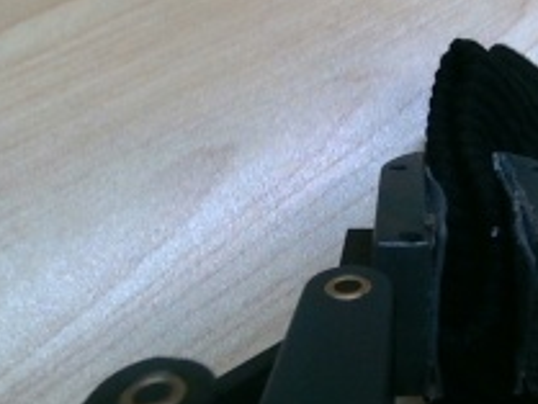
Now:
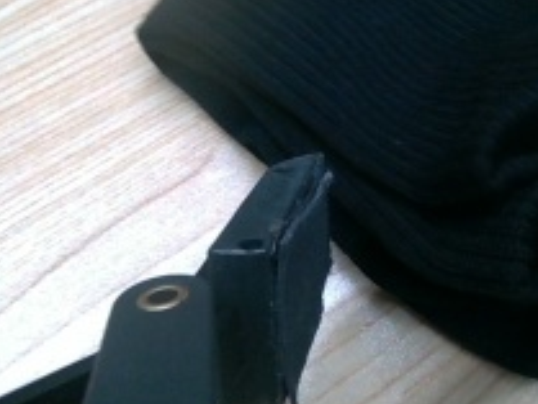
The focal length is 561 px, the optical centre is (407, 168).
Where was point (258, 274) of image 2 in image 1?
on the gripper
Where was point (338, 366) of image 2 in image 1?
out of view
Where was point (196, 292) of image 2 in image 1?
on the gripper
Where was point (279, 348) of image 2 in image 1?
on the gripper
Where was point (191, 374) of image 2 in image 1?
on the gripper
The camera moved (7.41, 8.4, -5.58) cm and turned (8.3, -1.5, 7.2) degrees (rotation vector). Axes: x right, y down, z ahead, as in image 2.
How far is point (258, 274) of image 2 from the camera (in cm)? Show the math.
Match in image 1: it moves with the camera, so can't triangulate
Depth by eye: about 6.9 cm
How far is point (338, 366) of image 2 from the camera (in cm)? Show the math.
Match in image 1: out of view, so can't triangulate
Depth by eye: about 11.4 cm
